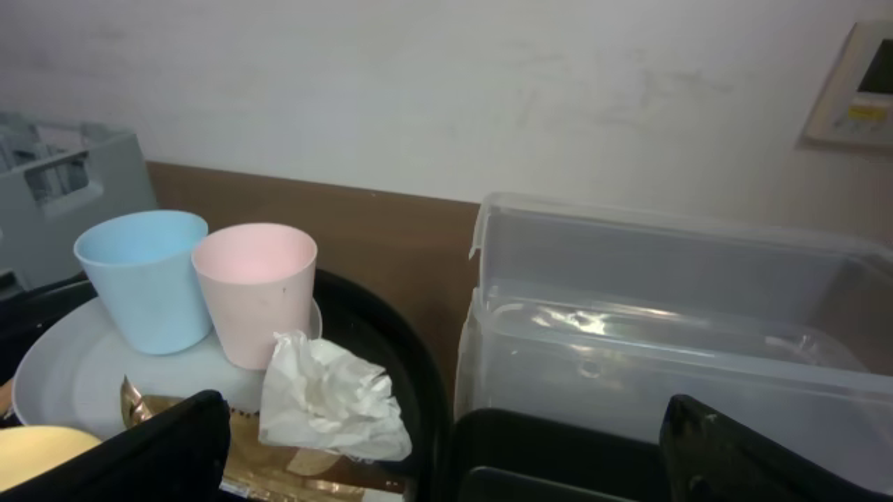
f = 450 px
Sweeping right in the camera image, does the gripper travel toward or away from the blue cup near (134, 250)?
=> Away from.
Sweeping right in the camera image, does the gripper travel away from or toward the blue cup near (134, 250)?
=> Away from.
